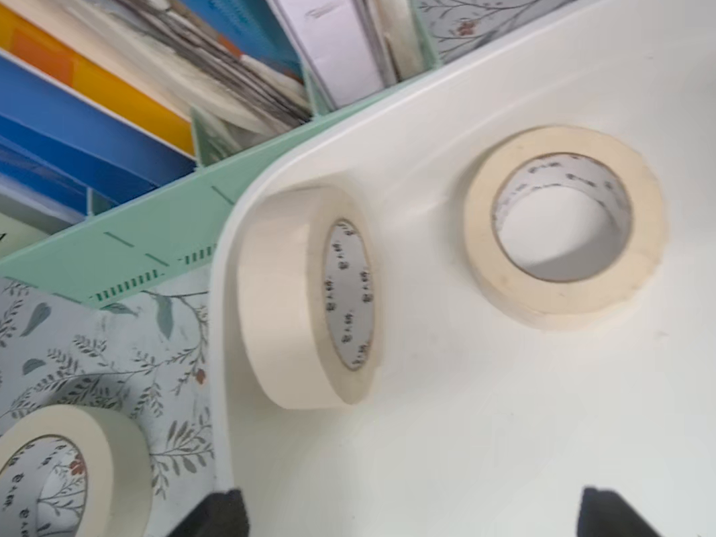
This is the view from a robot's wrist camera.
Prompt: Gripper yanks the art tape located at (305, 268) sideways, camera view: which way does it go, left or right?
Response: right

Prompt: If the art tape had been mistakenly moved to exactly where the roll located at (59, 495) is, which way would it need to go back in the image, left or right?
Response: right

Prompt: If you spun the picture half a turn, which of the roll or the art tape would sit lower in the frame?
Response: the art tape

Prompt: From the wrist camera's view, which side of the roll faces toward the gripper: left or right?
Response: right

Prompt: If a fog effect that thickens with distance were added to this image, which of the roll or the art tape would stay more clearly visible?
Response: the art tape

